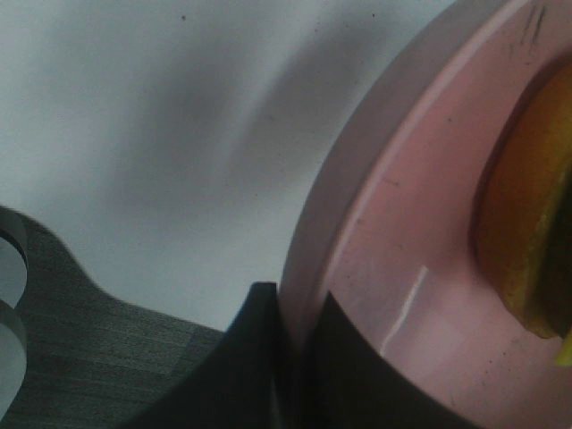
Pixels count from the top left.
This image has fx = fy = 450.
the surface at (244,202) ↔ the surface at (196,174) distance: 1.1 inches
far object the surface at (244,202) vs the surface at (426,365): the surface at (244,202)
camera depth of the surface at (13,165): 6.3 inches
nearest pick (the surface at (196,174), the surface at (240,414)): the surface at (240,414)
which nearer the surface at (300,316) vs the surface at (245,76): the surface at (300,316)
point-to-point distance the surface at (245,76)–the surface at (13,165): 3.7 inches
